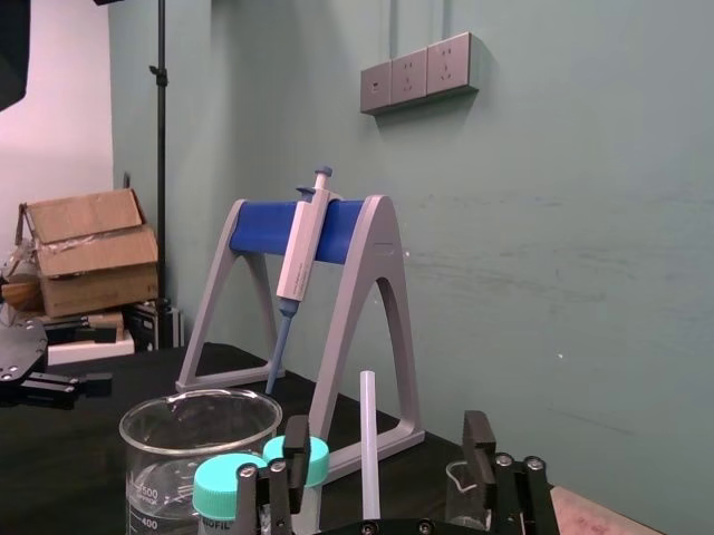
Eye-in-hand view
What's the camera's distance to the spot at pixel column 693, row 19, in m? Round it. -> 0.54 metres
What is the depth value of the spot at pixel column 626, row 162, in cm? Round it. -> 60 centimetres
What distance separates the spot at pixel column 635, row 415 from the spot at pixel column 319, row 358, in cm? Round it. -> 69 centimetres
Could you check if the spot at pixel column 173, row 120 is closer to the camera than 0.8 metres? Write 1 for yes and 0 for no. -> 0
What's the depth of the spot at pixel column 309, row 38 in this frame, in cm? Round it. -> 109 centimetres
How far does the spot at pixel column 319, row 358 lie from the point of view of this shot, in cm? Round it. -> 110 centimetres
